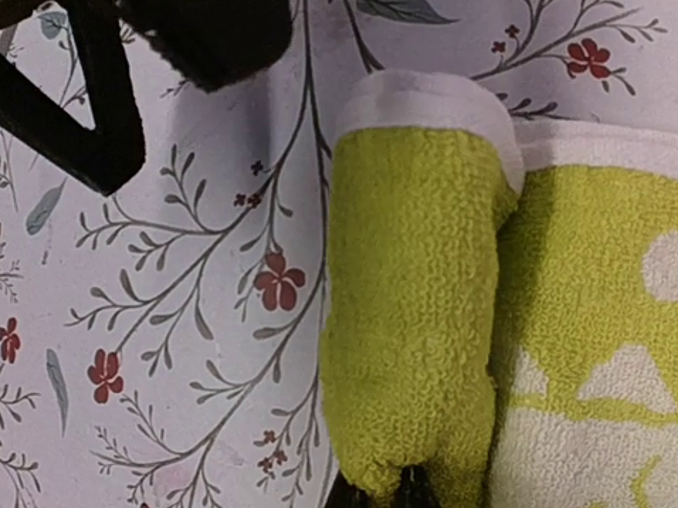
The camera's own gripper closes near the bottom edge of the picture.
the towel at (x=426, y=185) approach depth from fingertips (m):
0.014
